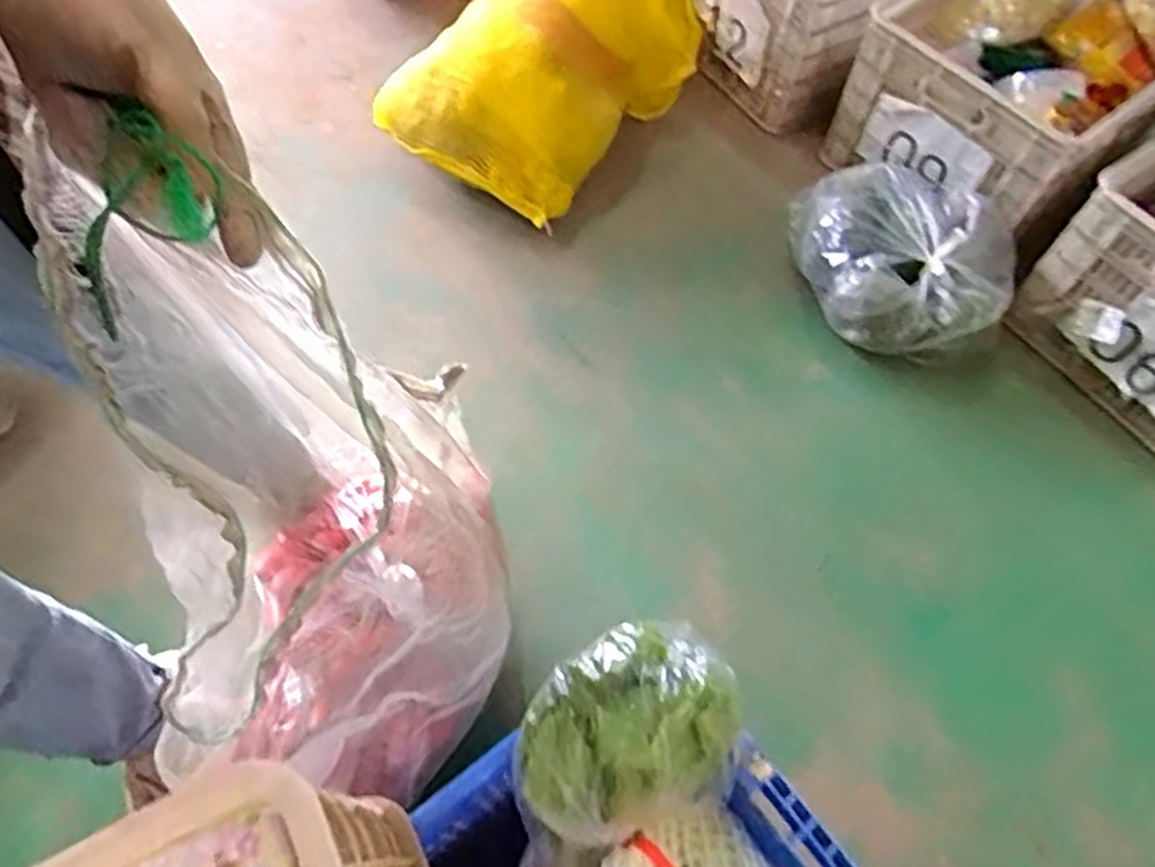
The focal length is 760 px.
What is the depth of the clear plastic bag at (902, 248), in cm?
119.4
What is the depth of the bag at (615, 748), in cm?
60.9
